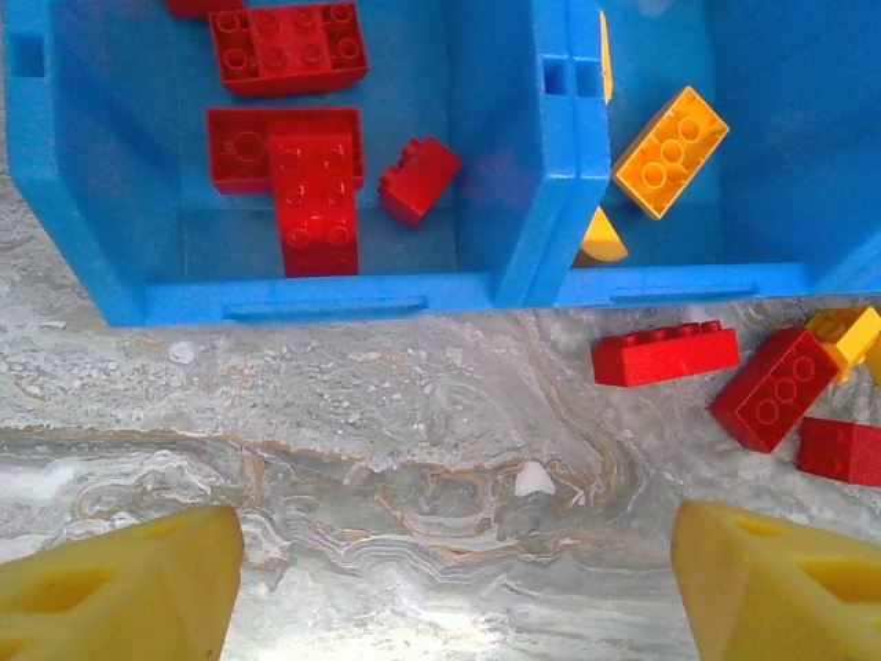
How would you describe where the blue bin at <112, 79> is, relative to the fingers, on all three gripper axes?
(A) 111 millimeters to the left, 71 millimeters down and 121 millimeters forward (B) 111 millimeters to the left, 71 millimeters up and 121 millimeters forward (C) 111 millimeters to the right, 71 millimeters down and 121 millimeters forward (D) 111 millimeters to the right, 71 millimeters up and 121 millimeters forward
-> (B) 111 millimeters to the left, 71 millimeters up and 121 millimeters forward
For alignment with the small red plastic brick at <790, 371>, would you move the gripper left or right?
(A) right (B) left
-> (A) right
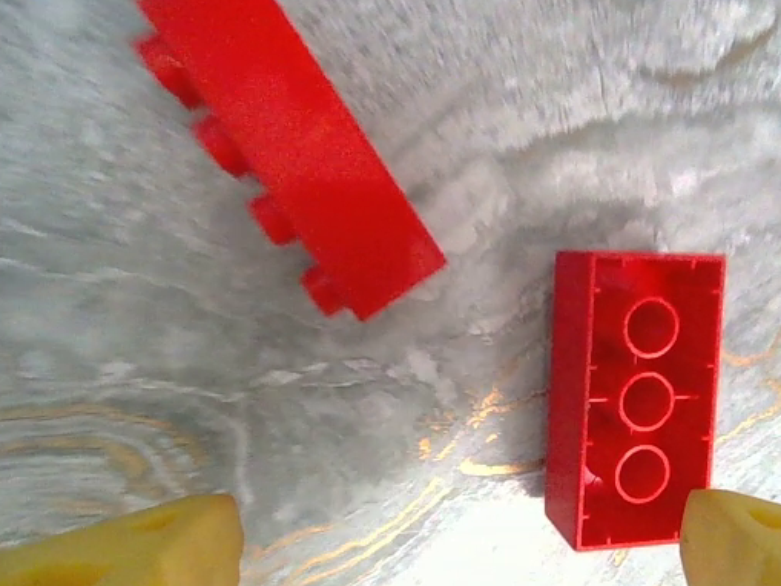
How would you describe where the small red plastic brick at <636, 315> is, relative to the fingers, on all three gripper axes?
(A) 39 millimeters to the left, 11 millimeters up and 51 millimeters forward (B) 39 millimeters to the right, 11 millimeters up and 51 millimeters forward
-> (B) 39 millimeters to the right, 11 millimeters up and 51 millimeters forward
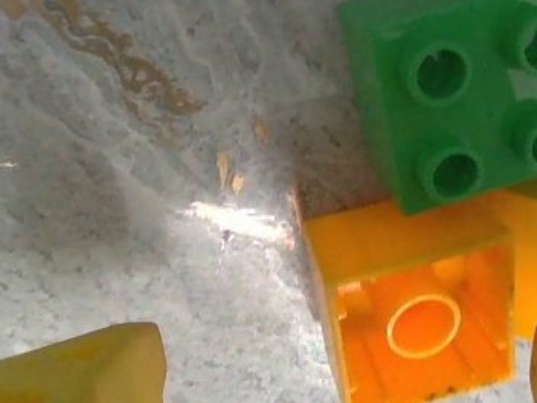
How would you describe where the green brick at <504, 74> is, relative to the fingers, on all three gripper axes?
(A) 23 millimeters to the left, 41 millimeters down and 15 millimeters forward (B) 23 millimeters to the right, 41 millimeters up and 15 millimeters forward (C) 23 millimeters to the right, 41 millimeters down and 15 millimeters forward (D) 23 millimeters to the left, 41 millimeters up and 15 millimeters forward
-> (B) 23 millimeters to the right, 41 millimeters up and 15 millimeters forward
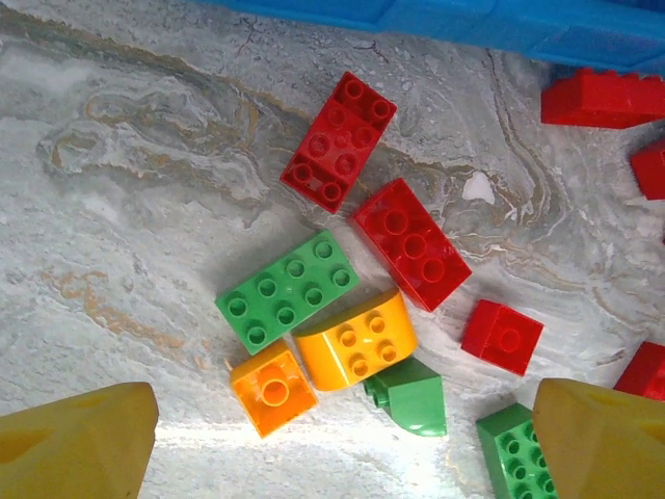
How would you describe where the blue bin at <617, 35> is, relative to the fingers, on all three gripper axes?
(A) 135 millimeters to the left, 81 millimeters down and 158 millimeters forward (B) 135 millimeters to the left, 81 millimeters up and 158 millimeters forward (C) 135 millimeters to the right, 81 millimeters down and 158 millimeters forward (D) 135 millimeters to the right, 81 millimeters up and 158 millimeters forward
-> (D) 135 millimeters to the right, 81 millimeters up and 158 millimeters forward
